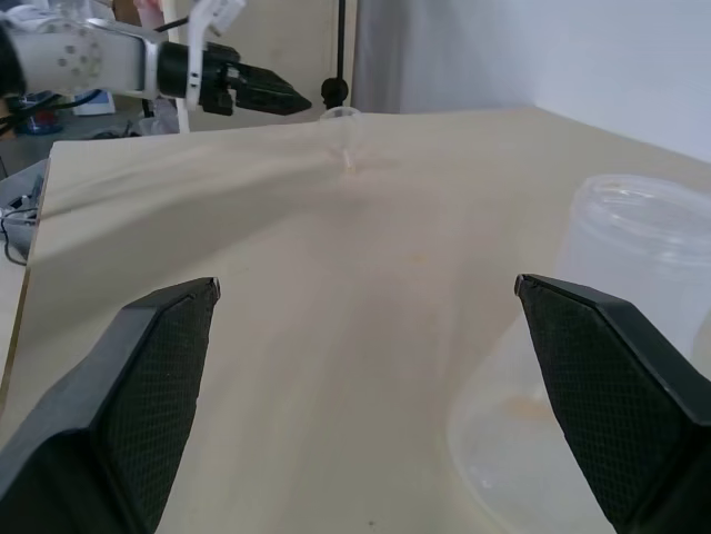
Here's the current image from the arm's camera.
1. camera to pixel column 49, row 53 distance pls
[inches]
Somewhere near 12.5 inches.
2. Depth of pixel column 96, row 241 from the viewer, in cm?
Pixel column 96, row 241 sits about 33.6 centimeters away.
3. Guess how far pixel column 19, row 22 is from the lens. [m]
Depth: 0.309 meters.
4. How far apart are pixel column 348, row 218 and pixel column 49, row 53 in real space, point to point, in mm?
I get 254 millimeters.
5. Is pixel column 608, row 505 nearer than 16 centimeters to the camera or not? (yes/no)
Yes.
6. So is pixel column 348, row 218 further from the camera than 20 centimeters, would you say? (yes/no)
Yes.
